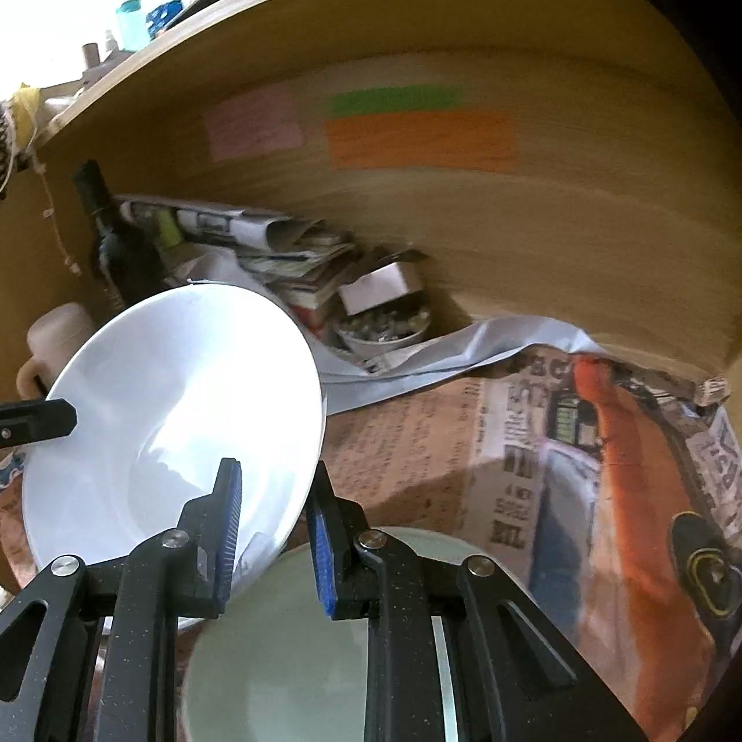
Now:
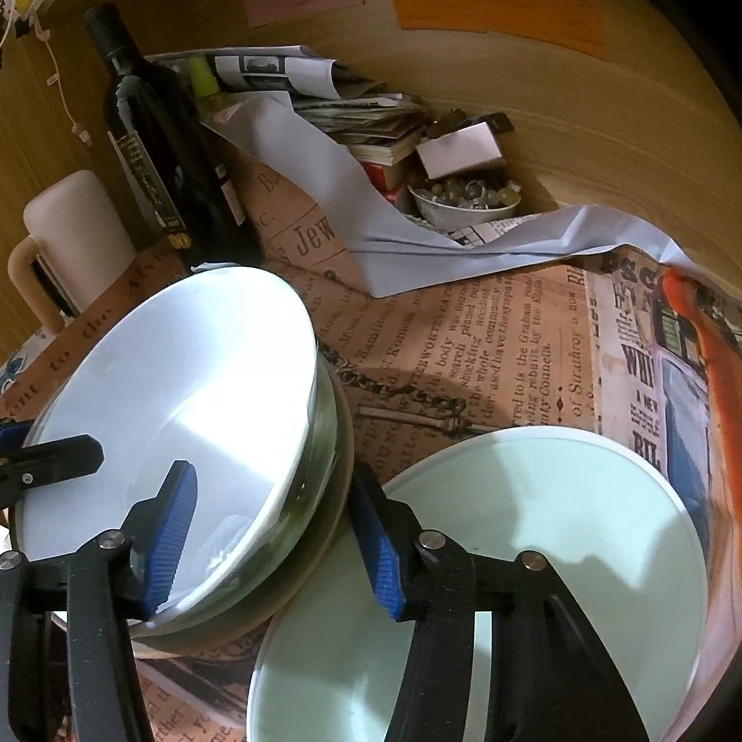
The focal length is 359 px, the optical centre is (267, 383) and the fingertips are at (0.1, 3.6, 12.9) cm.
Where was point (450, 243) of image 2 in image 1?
[361, 372]
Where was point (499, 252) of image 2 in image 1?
[405, 374]
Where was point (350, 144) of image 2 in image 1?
[282, 291]
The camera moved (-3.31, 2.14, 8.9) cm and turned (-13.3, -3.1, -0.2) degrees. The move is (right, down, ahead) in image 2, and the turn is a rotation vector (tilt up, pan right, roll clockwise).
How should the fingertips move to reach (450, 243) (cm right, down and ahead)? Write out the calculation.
Match in image 1: (361, 372)
Lens distortion: too large to triangulate
Estimated depth ≈ 24.2 cm
Right of the camera ≈ 14.5 cm
Down from the camera ≈ -11.1 cm
Offset = (right, down, depth) − fingertips = (14.5, -11.1, 24.2) − (0.1, 3.6, 12.9) = (14.4, -14.7, 11.3) cm
Between the fingers? no
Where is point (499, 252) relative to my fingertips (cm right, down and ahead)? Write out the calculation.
Match in image 1: (405, 374)
Lens distortion: too large to triangulate
Estimated depth ≈ 23.0 cm
Right of the camera ≈ 18.6 cm
Down from the camera ≈ -10.5 cm
Offset = (right, down, depth) − fingertips = (18.6, -10.5, 23.0) − (0.1, 3.6, 12.9) = (18.5, -14.1, 10.1) cm
Between the fingers? no
